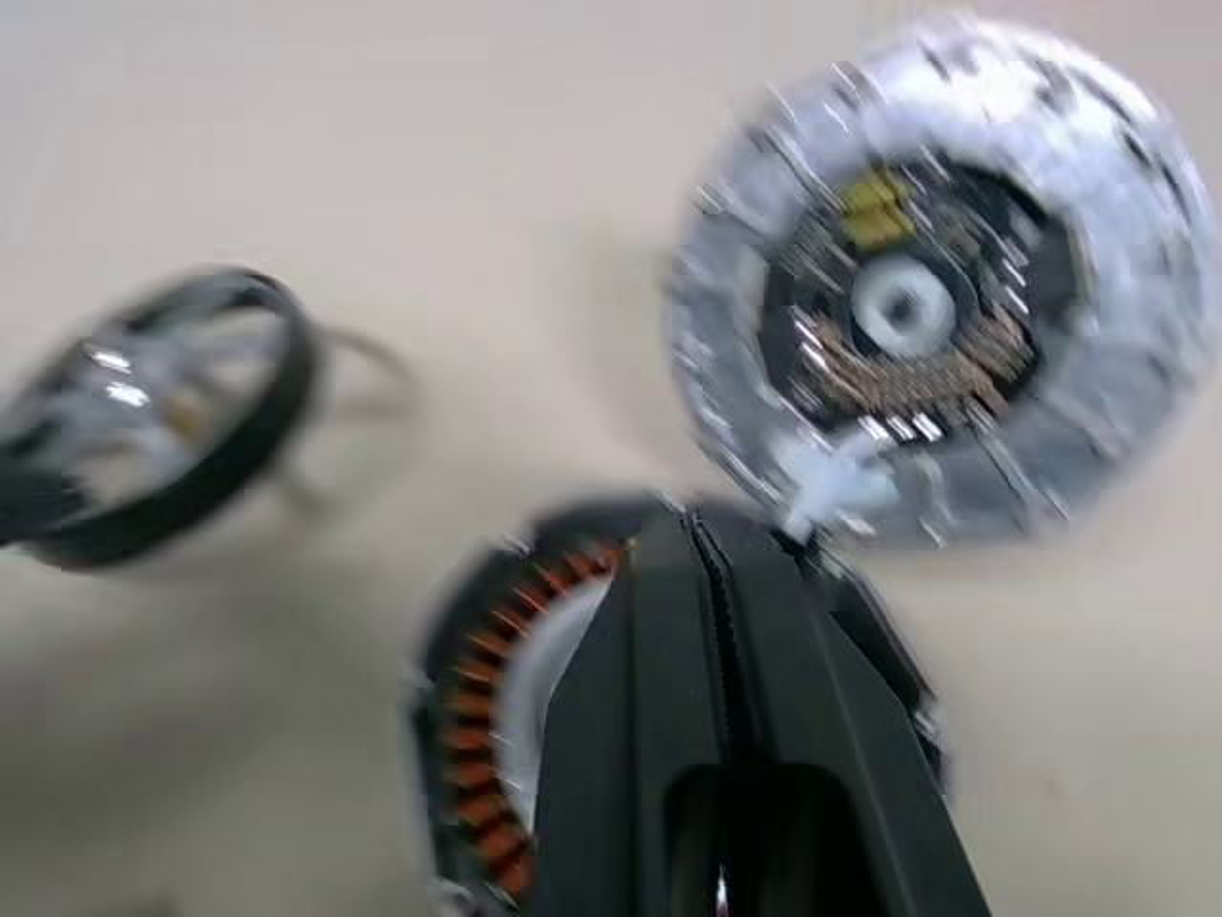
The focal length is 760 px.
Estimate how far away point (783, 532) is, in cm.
15.4
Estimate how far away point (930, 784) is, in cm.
6.1
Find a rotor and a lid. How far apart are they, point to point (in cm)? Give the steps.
Rotor: pixel (155, 413), depth ~ 16.5 cm
Lid: pixel (938, 287), depth ~ 13.6 cm
Difference in the image plane ~ 16.1 cm
Depth difference = 16.5 - 13.6 = 2.9 cm
Distance = sqrt(difference in the image plane**2 + depth difference**2) = sqrt(16.1**2 + 2.9**2) = 16.4 cm
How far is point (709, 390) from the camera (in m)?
0.16
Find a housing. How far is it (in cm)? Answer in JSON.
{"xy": [499, 719], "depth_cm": 13.2}
